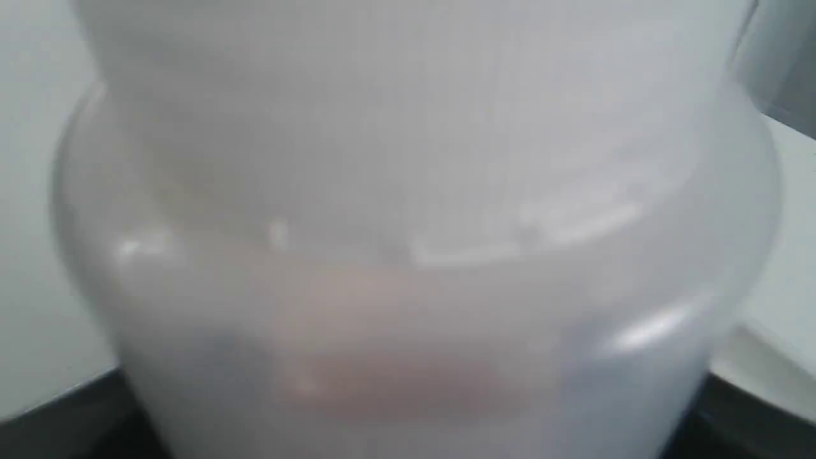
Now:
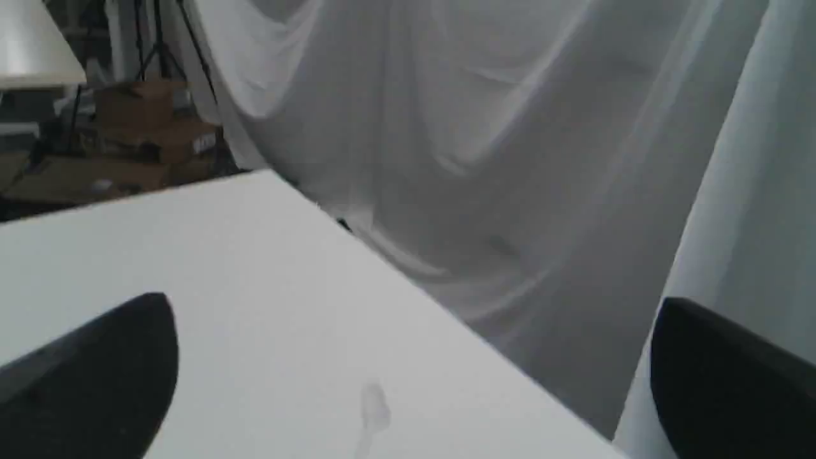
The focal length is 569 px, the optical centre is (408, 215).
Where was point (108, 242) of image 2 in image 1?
out of view
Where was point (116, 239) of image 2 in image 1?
out of view
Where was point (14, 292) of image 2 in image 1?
out of view
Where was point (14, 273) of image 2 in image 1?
out of view
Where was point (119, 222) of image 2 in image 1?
out of view
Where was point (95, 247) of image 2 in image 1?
out of view
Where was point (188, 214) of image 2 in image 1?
out of view
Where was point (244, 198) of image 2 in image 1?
out of view
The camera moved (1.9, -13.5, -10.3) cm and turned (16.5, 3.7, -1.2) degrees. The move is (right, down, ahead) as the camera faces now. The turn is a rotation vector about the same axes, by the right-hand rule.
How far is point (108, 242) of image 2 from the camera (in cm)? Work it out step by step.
In image 1: out of view, so can't triangulate
Estimated depth ≈ 60.6 cm
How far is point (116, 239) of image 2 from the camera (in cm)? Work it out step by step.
In image 1: out of view, so can't triangulate
Estimated depth ≈ 61.4 cm
